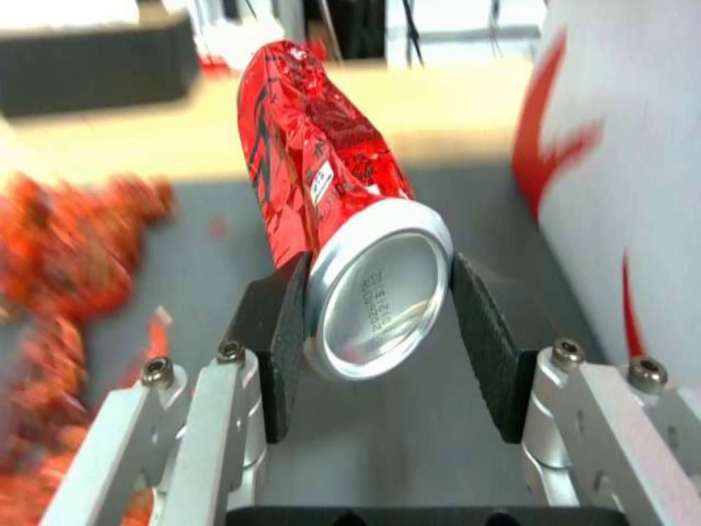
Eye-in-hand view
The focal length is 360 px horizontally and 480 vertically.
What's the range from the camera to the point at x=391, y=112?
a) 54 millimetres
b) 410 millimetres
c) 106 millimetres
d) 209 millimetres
b) 410 millimetres
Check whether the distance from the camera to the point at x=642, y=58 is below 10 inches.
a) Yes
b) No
a) Yes
